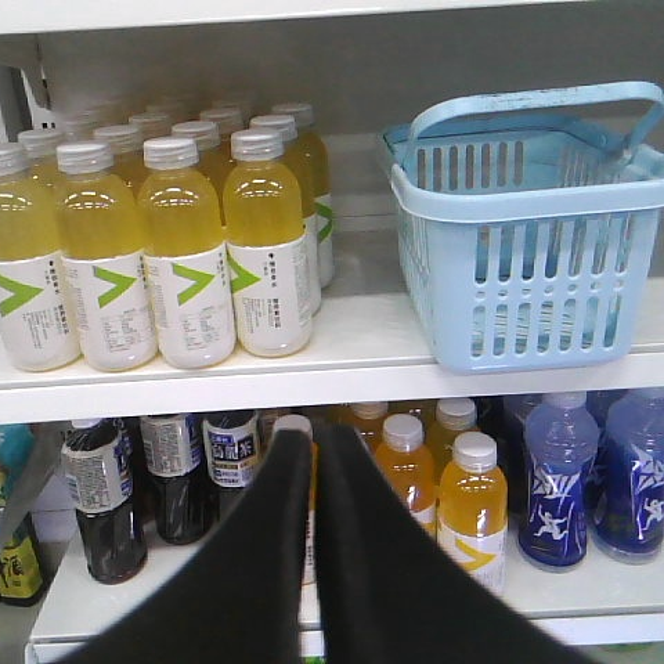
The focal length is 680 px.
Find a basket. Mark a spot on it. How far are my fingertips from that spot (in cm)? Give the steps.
Where the fingertips would meet: at (317, 475), depth ≈ 12.0 cm
Basket: at (540, 296), depth ≈ 49.7 cm
Forward = object depth − fingertip depth = 49.7 − 12.0 = 37.7 cm
Right of the fingertips ≈ 16.3 cm
Down from the fingertips ≈ -3.6 cm
Distance = √(forward² + right² + down²) = √(37.7² + 16.3² + (-3.6)²) = 41.2 cm
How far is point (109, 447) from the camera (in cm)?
69.7
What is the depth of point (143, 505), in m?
0.774
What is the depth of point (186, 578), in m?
0.072
